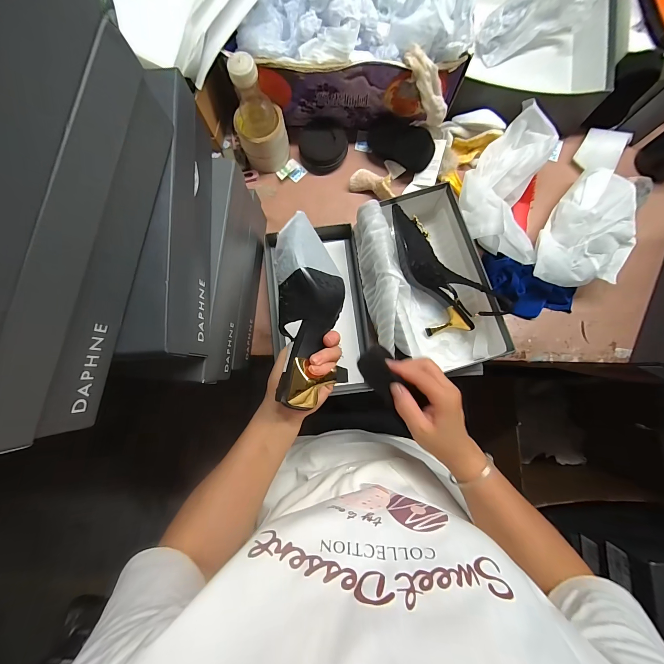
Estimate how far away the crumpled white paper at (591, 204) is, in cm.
52.8
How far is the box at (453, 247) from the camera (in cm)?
50.4
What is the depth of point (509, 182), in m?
0.466
